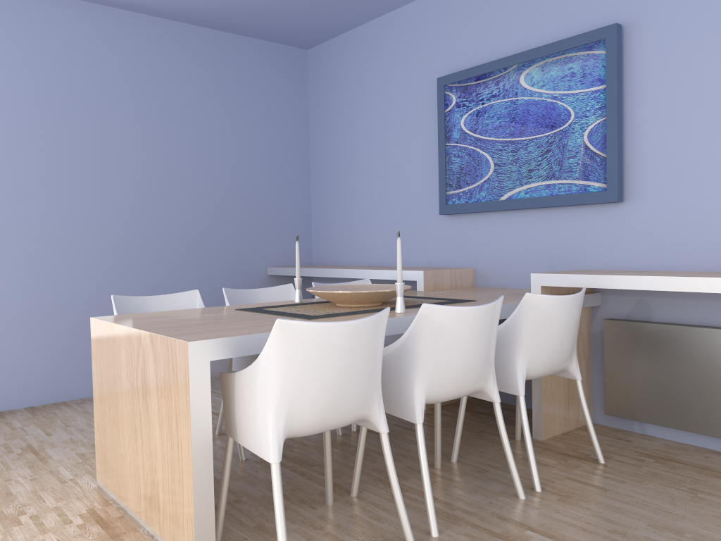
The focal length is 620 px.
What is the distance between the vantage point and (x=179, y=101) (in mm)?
4665

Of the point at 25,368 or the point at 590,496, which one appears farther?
the point at 25,368

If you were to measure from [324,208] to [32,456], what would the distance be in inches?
116

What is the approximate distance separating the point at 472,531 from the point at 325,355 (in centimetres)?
87

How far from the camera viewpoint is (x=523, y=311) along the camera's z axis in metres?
2.56

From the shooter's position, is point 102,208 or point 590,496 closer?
point 590,496

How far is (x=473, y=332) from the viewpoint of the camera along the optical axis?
2268 millimetres

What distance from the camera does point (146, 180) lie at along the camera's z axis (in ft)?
14.8

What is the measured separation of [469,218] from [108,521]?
2.70 metres

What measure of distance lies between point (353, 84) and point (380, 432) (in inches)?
136

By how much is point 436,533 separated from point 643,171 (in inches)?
82.2

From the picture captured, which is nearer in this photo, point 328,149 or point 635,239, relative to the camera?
point 635,239

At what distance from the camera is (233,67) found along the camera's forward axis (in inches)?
195

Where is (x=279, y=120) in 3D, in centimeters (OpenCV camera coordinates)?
(-67, -126, 522)

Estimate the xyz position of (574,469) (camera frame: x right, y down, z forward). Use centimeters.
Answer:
(93, 87, 273)

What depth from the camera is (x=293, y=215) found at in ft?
17.4

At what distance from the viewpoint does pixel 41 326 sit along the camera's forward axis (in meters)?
4.10

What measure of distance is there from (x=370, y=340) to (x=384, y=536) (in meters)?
0.71

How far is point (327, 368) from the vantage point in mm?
1873

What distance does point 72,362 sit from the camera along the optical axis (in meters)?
4.22

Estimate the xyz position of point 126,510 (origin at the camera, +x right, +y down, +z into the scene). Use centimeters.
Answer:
(-90, 92, 240)

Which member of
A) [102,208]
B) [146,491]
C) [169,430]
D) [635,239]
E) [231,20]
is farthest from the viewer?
[231,20]

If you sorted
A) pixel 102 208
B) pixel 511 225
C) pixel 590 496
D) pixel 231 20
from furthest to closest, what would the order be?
1. pixel 231 20
2. pixel 102 208
3. pixel 511 225
4. pixel 590 496
